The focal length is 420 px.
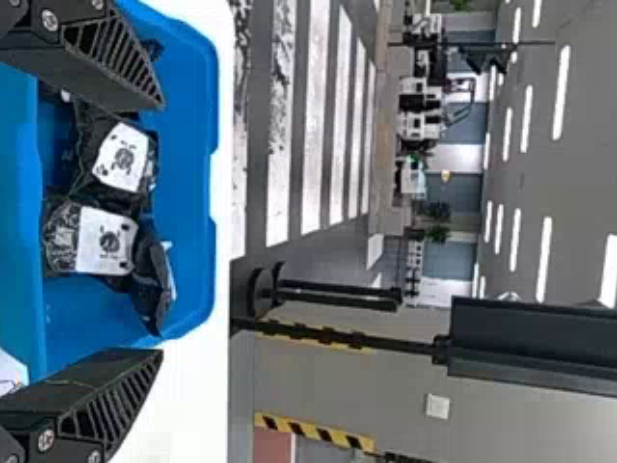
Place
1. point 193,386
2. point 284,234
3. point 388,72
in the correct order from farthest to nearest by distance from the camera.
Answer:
point 388,72 → point 284,234 → point 193,386

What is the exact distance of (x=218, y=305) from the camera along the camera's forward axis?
68.3 centimetres

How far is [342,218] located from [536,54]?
4941 mm

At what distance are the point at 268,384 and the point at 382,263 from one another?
21.879 feet

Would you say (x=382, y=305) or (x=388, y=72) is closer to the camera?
(x=382, y=305)

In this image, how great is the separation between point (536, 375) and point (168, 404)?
1.584 m

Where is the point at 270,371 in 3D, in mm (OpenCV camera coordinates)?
(-246, 917, 2739)

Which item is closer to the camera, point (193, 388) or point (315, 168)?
point (193, 388)

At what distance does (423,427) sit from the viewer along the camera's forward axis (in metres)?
2.467

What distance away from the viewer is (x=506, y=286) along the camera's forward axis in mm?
7937

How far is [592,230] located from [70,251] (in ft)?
16.853

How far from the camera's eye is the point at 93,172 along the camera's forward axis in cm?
34.9

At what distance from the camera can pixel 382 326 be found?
2712 mm

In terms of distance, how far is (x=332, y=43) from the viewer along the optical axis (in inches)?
157.68

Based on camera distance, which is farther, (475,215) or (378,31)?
(475,215)

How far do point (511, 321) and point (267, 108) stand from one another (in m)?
1.882

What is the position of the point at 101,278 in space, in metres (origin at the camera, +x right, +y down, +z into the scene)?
(-0.201, 0.046, 0.406)

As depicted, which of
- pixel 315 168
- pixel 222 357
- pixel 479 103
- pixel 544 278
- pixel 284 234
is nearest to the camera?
pixel 222 357

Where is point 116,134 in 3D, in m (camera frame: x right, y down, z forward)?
(-0.168, -0.086, 0.368)

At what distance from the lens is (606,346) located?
1.531m

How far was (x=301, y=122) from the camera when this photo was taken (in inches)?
130.86

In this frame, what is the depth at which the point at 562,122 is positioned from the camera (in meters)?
5.668

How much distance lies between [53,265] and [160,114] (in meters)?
0.216
